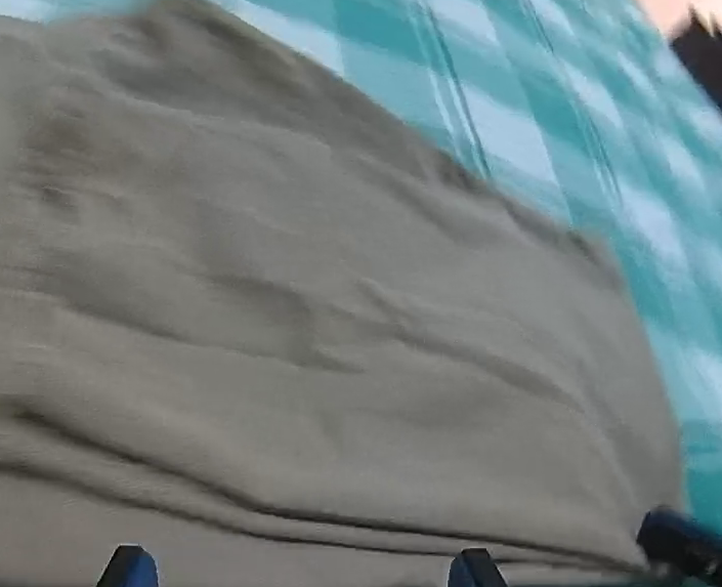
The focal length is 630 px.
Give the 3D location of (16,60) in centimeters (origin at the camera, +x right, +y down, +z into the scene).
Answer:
(-13.6, -10.1, 22.0)

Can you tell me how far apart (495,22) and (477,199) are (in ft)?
1.043

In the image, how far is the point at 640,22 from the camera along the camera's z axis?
106.7cm

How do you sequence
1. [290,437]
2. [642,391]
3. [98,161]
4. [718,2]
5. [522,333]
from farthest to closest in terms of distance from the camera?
[718,2] → [642,391] → [522,333] → [98,161] → [290,437]

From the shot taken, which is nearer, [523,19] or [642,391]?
[642,391]

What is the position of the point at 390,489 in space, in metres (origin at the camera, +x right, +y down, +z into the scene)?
(0.009, 0.058, 0.182)

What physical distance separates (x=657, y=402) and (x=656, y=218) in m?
0.237

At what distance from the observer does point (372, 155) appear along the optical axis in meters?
0.307

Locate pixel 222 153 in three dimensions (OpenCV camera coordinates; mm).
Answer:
(-55, -59, 252)

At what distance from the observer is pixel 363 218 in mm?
274

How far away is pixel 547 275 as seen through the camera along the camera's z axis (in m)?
0.340

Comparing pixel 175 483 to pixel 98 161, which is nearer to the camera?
pixel 175 483

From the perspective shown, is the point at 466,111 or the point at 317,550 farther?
the point at 466,111

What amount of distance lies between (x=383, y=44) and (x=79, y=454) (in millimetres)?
357

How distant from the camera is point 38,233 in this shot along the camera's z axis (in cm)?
18.1

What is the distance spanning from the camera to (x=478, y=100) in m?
0.445

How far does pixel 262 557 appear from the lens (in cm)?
14.5

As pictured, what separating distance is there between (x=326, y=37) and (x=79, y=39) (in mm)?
179

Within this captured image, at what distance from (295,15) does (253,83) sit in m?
0.129

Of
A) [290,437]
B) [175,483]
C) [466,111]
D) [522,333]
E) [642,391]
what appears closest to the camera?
[175,483]

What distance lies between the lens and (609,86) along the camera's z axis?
26.54 inches

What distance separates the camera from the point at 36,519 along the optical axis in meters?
0.120

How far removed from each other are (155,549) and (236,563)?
0.067 ft
